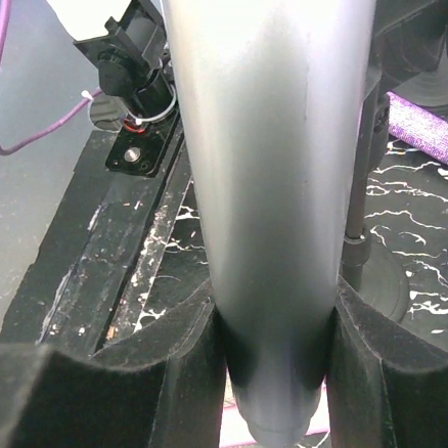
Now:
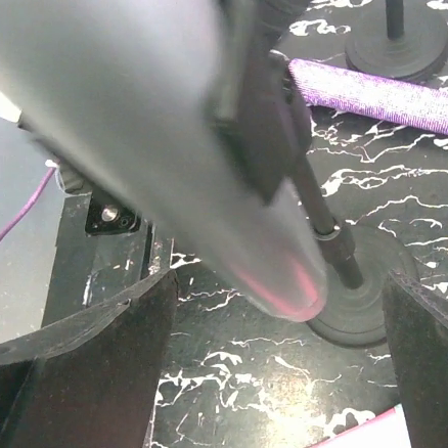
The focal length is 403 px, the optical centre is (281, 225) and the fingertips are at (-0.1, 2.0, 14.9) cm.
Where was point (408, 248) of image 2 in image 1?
[392, 254]
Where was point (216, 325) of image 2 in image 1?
[205, 278]
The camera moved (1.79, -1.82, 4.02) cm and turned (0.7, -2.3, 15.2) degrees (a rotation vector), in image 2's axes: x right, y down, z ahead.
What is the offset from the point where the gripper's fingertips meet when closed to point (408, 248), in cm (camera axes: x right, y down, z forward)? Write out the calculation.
In image 1: (392, 254)
Lens distortion: small
With the camera's turn undone = (392, 254) rotated by (-0.7, 2.3, -15.2) degrees = (414, 227)
Disparity in y = 227 - 248 = -21 px
Pixels from centre = 227 - 225 = 2 px
Depth = (focal length · move down - pixels from centre · move ahead) / disparity = (403 · (-1.82) - 2 · 4.02) / (-21) = (-733.46 - 8.04) / (-21) = -741.5 / (-21) = 35.3 cm
Right of the camera = (x - centre x) · depth / focal length = (408 - 281) · 35.3 / 403 = 11.1 cm
Down from the camera = (y - centre y) · depth / focal length = (248 - 225) · 35.3 / 403 = 2.0 cm
Offset = (right, down, depth) - fingertips = (11.1, 2.0, 35.3) - (-0.1, 2.0, 14.9) = (11.2, 0.0, 20.4) cm
Would the fingertips close on that exact spot? no
